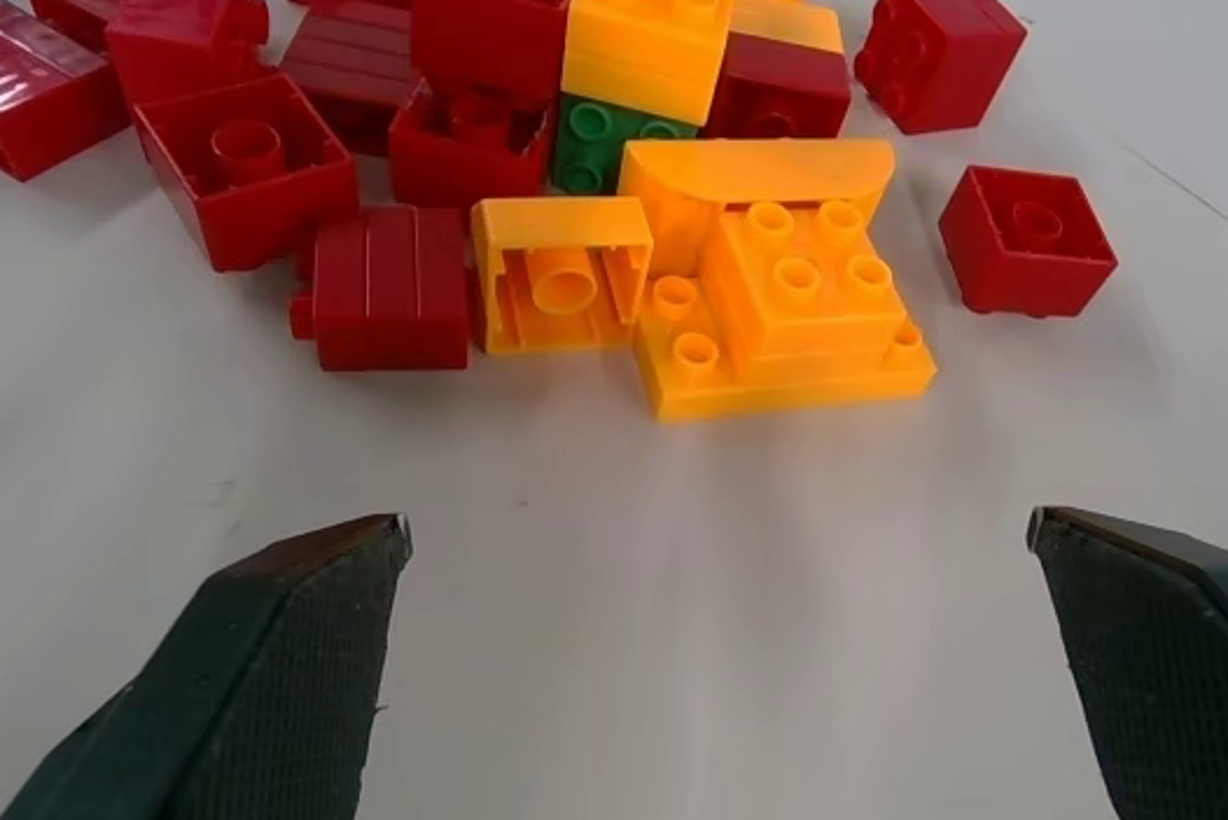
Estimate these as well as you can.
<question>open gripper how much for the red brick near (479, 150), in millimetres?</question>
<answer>22 millimeters</answer>
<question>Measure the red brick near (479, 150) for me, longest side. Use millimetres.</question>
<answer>32 millimeters</answer>
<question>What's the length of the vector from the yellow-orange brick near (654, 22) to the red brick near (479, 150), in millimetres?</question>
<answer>43 millimeters</answer>
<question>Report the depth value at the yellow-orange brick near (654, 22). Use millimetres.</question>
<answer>180 millimeters</answer>
